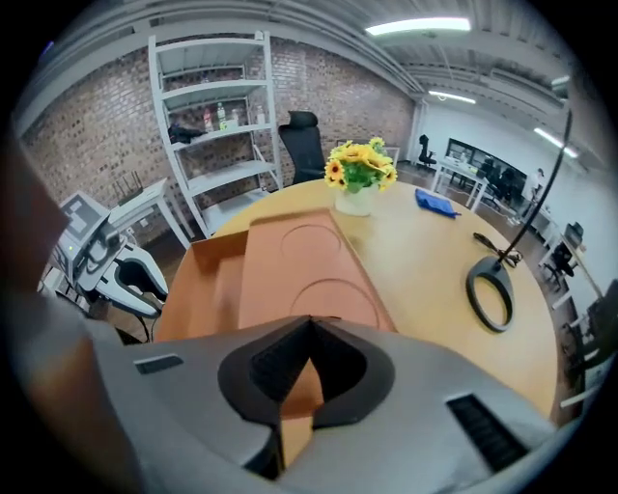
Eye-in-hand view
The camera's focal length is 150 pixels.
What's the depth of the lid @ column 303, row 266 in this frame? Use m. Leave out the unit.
0.155

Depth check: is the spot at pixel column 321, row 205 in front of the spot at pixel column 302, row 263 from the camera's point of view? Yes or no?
no

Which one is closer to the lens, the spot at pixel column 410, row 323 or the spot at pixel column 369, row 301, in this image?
spot at pixel column 369, row 301

